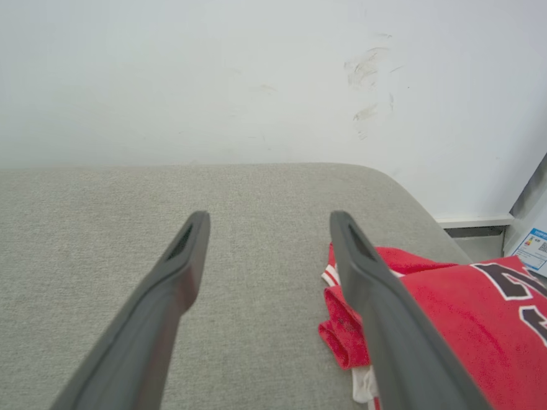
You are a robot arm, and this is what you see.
Q: Give the pixel coordinates of the pale wall.
A: (181, 75)
